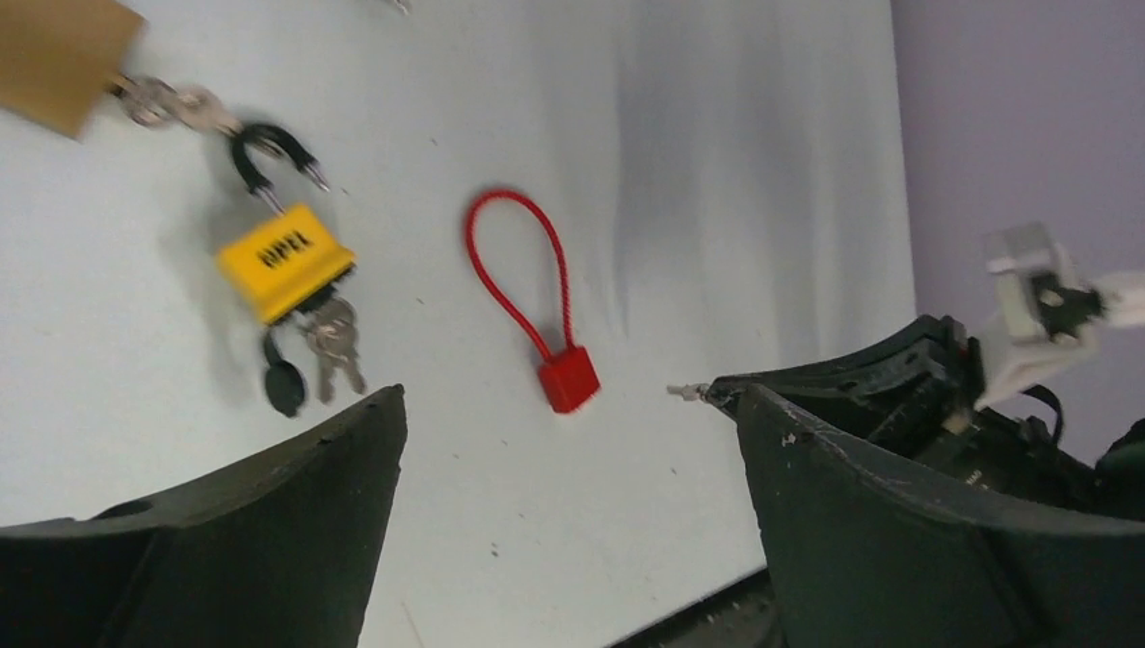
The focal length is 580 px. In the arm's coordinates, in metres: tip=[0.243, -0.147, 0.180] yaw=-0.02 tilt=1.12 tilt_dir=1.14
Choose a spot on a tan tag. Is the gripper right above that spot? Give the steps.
Tan tag: pixel (65, 37)
Where the gripper would land: (348, 393)
Offset right in the picture ≈ -0.113 m
Offset up in the picture ≈ 0.131 m
Picture right, in the arm's axes = (cos(yaw), sin(yaw)) = (cos(-0.02), sin(-0.02)) = (1.000, -0.020)
Picture up, in the arm's axes = (-sin(yaw), cos(yaw)) = (0.020, 1.000)
Move = offset right × picture right + offset up × picture up = -0.113 × (1.000, -0.020) + 0.131 × (0.020, 1.000) = (-0.110, 0.133) m
Target = tip + move = (0.243, -0.147) + (-0.110, 0.133) = (0.133, -0.014) m
Distance to move = √((-0.110)² + 0.133²) = 0.173 m
Lined up (within 0.02 m)? 0.173 ≥ 0.02, so no
